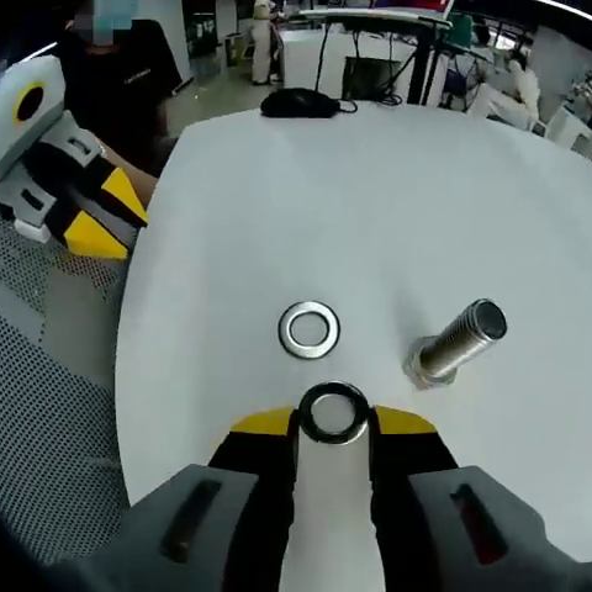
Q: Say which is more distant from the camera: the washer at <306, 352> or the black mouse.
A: black mouse
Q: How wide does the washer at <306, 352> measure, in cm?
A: 3.6
